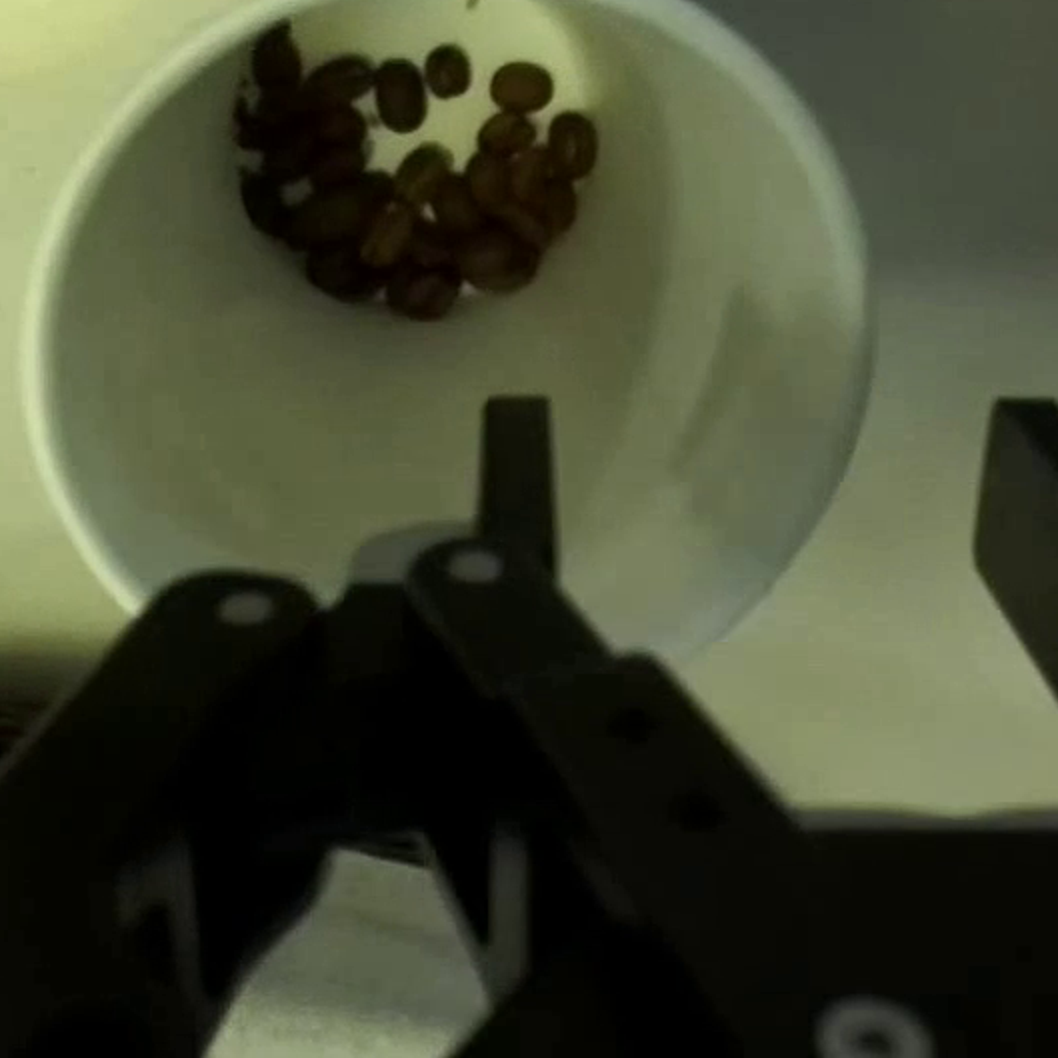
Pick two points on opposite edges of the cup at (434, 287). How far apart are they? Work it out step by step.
Real size: about 8.9 cm
Edges: (40, 252), (875, 328)
Size in pixels = sqrt((875 - 40)^2 + (328 - 252)^2) = 838 px
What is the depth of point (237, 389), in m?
0.21
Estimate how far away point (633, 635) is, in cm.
17.6
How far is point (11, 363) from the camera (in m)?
0.27
